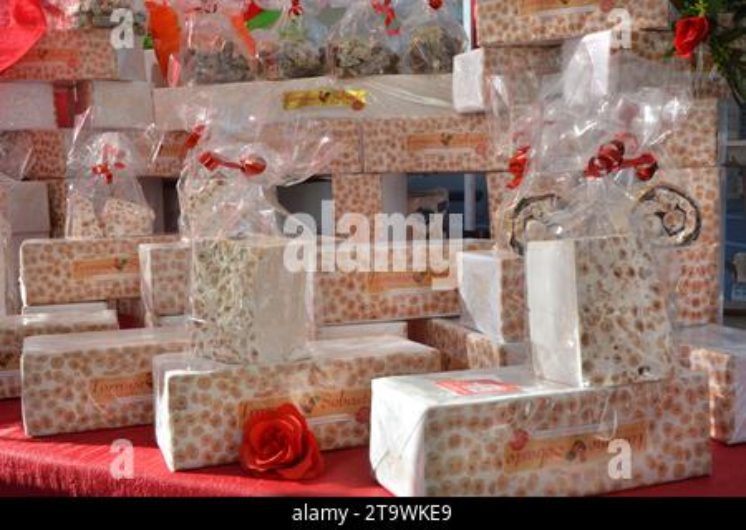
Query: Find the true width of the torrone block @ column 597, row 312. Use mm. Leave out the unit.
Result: 126
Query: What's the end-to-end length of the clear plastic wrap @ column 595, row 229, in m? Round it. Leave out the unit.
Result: 0.29
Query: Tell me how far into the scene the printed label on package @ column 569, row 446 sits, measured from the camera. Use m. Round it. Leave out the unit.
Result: 1.21
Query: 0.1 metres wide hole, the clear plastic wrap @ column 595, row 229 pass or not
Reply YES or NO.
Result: NO
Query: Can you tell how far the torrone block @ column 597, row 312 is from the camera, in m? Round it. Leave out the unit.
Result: 1.21
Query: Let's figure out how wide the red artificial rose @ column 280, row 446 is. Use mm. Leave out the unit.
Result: 81
